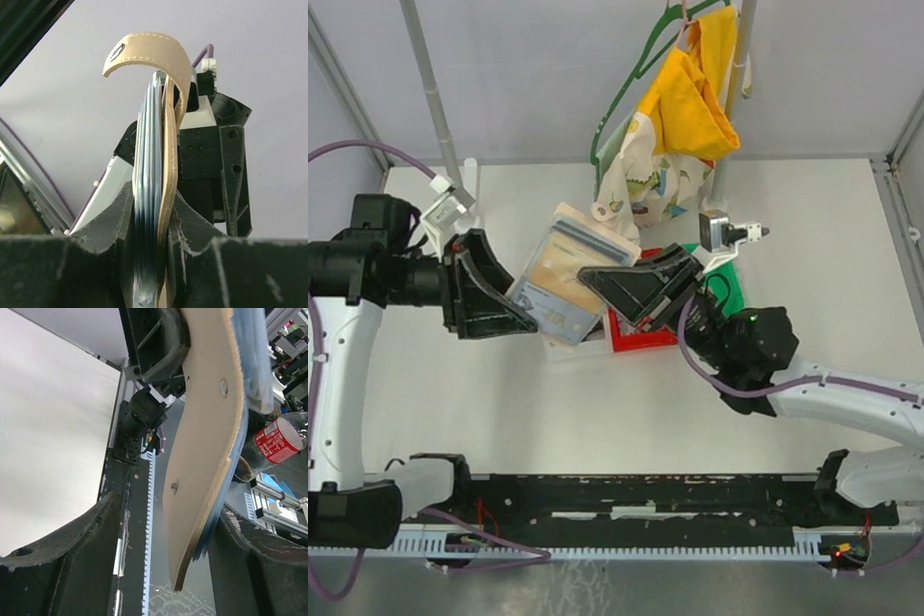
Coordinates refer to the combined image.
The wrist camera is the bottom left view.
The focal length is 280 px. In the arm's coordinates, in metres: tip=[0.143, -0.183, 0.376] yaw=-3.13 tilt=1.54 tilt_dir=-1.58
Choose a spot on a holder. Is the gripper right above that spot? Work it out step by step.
Holder: at (203, 436)
Where the gripper would land: (161, 497)
Gap right in the picture ≈ -0.009 m (measured parallel to the ground, though from here the point appears right of the landing spot)
Gap up in the picture ≈ 0.002 m
Picture right, in the arm's axes = (cos(yaw), sin(yaw)) = (cos(-3.13), sin(-3.13)) = (-1.000, -0.012)
Picture up, in the arm's axes = (-sin(yaw), cos(yaw)) = (0.012, -1.000)
Move = gap right * picture right + gap up * picture up = -0.009 * (-1.000, -0.012) + 0.002 * (0.012, -1.000) = (0.009, -0.002) m
Target = tip + move = (0.143, -0.183) + (0.009, -0.002) = (0.152, -0.185) m
Distance to move = sqrt(0.009^2 + (-0.002)^2) = 0.009 m
Lined up (within 0.02 m)? 0.009 < 0.02, so yes
